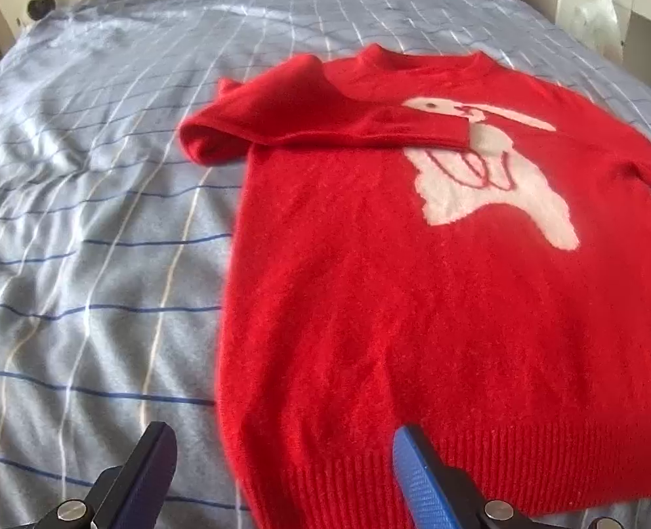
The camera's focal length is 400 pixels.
**Work out how far the small red sweater seen at (457, 296) is from the camera's viewpoint. Report lengths in centimeters.**
20.0 centimetres

**Compute the depth of the spot at pixel (592, 256) in camera coordinates. Report lengths in centimeters.**
21.9 centimetres

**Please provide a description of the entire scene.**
A red sweater bearing a white animal motif is spread on a greyish-blue cover patterned with white and dark blue lines, and one of its sleeves is folded across the chest. Two gripper fingers, one of which has a visible blue inner surface, extend into view from the lower edge. Some partly visible pale items appear in the background at the upper corners.

**The blue checked bed cover seen at (24, 255) — depth? Report lengths in centimeters.**
24.7 centimetres

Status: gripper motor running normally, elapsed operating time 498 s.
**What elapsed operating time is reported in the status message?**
498 s

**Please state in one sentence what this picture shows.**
The picture shows a red knitted sweater with a white animal design lying on a checked cover, with one sleeve folded across its front.

